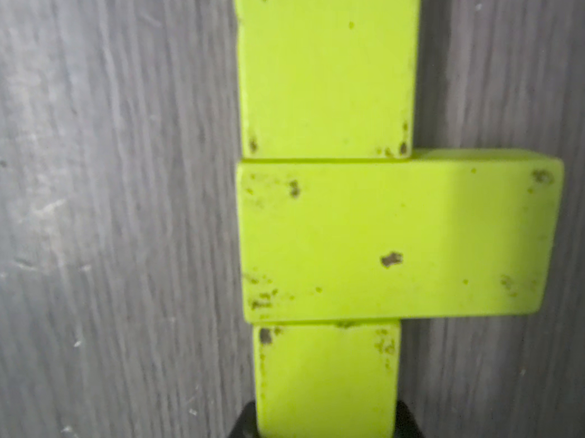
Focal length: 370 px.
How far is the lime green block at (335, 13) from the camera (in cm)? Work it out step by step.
Physical size ≈ 2.9 cm
Edges: (237, 13), (417, 13)
Size in pixels = 417 − 237 = 180 px
Depth = focal length × physical size / size in pixels = 370 × 2.9 / 180 = 6.0 cm
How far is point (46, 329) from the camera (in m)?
0.085
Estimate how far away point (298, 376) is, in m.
0.075
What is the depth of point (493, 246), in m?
0.071
